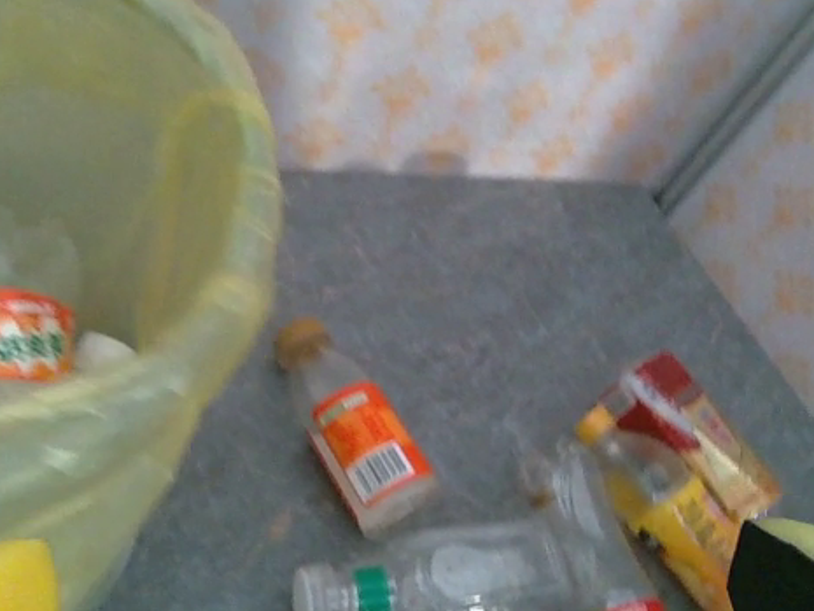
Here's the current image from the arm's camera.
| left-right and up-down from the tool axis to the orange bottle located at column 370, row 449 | Left: 1 centimeter and down: 20 centimeters. |
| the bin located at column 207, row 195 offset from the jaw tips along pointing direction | 18 centimeters. |
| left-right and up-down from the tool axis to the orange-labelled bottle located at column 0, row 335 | Left: 17 centimeters and down: 7 centimeters. |
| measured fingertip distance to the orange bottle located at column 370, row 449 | 34 centimeters. |
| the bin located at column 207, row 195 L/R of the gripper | Left. |
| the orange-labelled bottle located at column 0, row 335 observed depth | 30 centimeters. |
